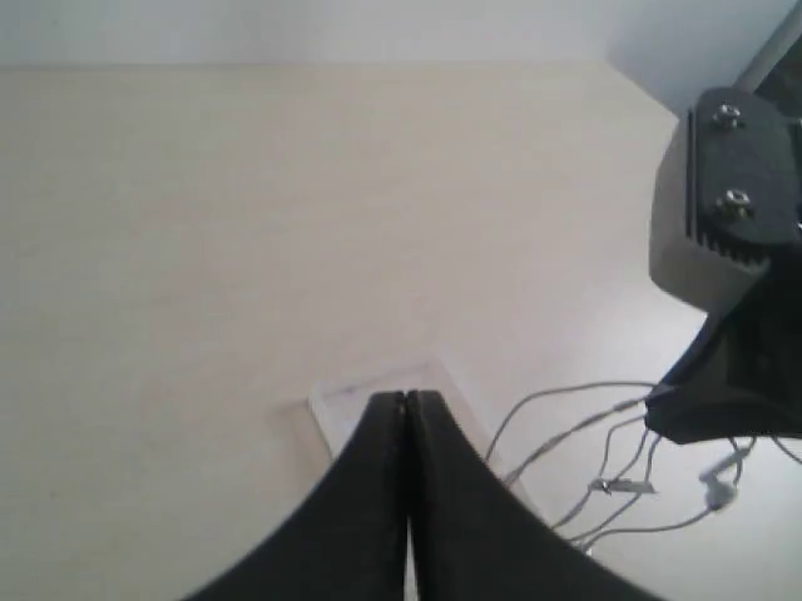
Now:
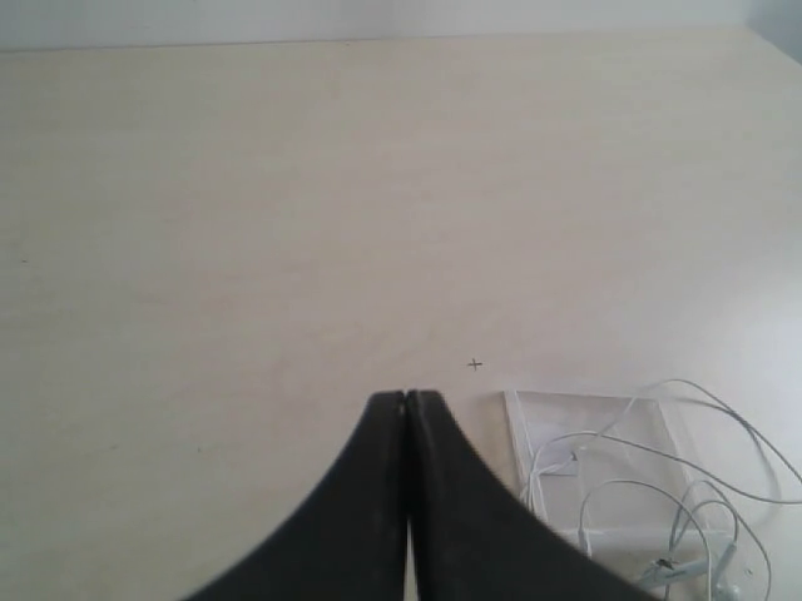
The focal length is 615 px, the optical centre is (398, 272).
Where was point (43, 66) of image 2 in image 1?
out of view
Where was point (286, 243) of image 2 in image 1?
[157, 274]
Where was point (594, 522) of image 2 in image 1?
hidden
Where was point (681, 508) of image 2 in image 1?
hidden
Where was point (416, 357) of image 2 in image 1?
[292, 388]
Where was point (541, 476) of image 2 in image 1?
hidden
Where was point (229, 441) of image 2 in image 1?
[89, 488]
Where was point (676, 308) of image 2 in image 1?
[539, 328]
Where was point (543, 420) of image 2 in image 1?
hidden
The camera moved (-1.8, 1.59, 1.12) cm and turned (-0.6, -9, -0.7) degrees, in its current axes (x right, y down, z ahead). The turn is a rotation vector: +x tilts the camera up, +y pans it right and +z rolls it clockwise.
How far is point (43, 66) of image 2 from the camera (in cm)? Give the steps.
Match in image 1: out of view, so can't triangulate
Estimated depth ≈ 51.0 cm
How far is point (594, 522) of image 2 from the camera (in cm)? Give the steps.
Match in image 1: hidden, so can't triangulate
Estimated depth ≈ 34.1 cm
